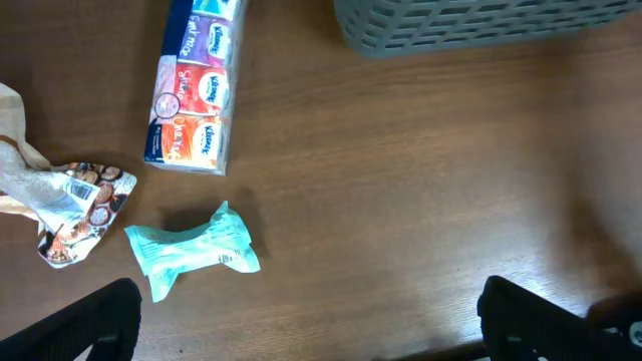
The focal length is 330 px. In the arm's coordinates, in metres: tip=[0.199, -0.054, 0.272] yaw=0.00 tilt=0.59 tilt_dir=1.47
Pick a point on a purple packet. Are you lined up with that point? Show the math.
Purple packet: pixel (206, 49)
Spot straight below the gripper: (304, 241)
Error right in the image: about -0.107 m
Error up in the image: about 0.200 m
Image right, in the arm's axes = (cos(yaw), sin(yaw)) = (cos(0.00), sin(0.00)) = (1.000, 0.000)
Image up, in the arm's axes = (-sin(yaw), cos(yaw)) = (0.000, 1.000)
Move = error right * image right + error up * image up = -0.107 * (1.000, 0.000) + 0.200 * (0.000, 1.000) = (-0.107, 0.200) m
Target = tip + move = (0.199, -0.054) + (-0.107, 0.200) = (0.092, 0.146) m
Distance to move = sqrt((-0.107)^2 + 0.200^2) = 0.227 m
Lined up (within 0.02 m)? 0.227 >= 0.02, so no
